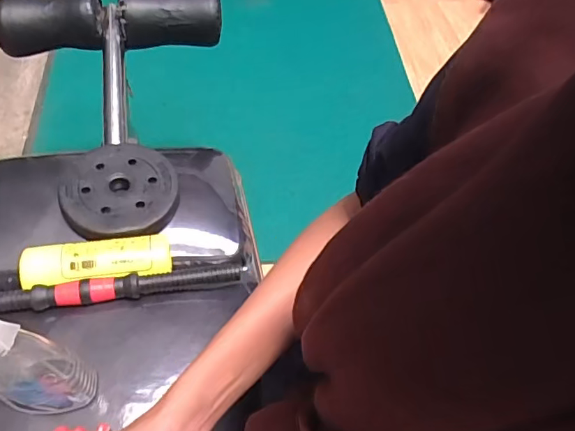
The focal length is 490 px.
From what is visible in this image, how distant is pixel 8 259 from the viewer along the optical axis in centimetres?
66.7

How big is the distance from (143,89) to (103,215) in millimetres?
745

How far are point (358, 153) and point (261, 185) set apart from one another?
1.786 ft

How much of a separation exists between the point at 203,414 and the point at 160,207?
0.415 meters

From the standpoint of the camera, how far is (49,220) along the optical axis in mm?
689

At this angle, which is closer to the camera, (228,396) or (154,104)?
(228,396)

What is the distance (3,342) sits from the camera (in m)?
0.368

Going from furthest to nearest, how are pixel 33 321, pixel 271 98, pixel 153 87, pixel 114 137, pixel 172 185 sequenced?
pixel 271 98, pixel 153 87, pixel 114 137, pixel 172 185, pixel 33 321

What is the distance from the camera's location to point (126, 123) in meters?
1.001

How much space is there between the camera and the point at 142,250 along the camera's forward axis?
64.4 cm

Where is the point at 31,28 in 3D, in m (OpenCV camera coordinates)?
(-0.567, -0.413, 1.016)

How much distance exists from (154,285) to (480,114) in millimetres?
486

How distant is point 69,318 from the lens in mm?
592

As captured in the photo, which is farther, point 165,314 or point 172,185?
point 172,185

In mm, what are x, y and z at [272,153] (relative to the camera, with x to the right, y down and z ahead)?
(-63, -232, 1819)

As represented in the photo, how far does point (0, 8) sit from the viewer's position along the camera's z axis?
96.8 centimetres

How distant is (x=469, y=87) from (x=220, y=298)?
1.588 feet

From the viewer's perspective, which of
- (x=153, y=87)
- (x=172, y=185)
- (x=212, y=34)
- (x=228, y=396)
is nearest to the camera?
(x=228, y=396)

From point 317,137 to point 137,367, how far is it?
4.894 ft

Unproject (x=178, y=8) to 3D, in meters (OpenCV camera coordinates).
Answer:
(-0.246, -0.463, 1.063)

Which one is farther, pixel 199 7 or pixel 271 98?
pixel 271 98

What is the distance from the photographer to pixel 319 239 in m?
0.395

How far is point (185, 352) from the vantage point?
0.587 m
